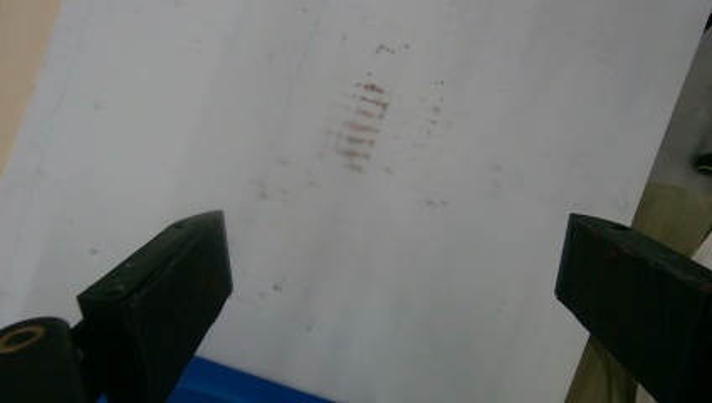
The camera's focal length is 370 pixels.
The camera's distance to the spot at <521, 34> comes out to 29 cm.
distance from the spot at <251, 81> to the spot at <395, 150> is roughly 13 cm
The real-world distance between the spot at <521, 34> and the spot at <222, 141> is approximately 25 cm.
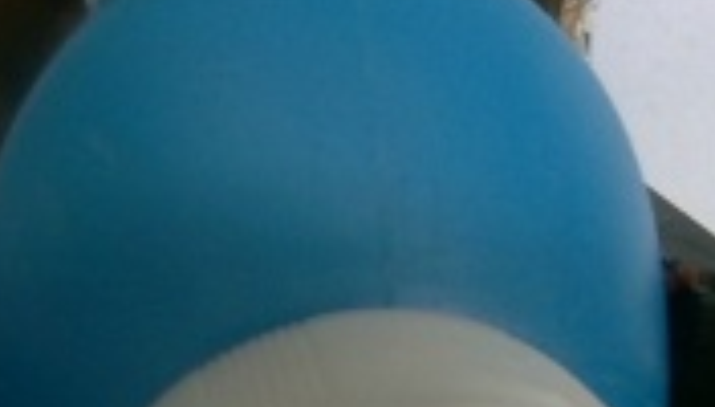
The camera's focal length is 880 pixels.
The camera's distance to the spot at <58, 238> comes out to 7 cm.
distance from the spot at <505, 124> to the spot at <111, 152> is roughly 3 cm
The real-world distance between the spot at <54, 303> and the spot at <566, 262> is approximately 4 cm.
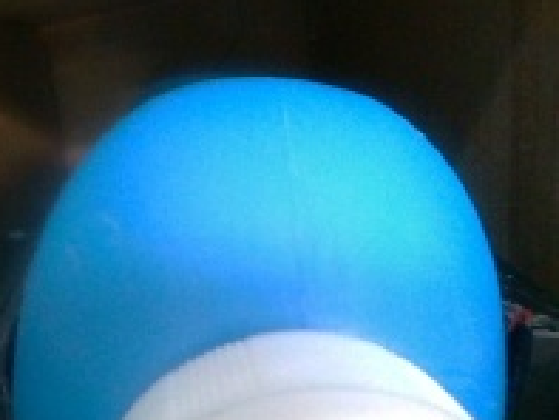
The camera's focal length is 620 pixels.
The camera's distance to the blue bottle at <262, 279> comes out to 7 cm.
distance from the spot at <95, 15> to the blue bottle at <262, 279> is roughly 16 cm
The real-world distance between the spot at <324, 9> and the spot at <449, 80> is approximately 8 cm.
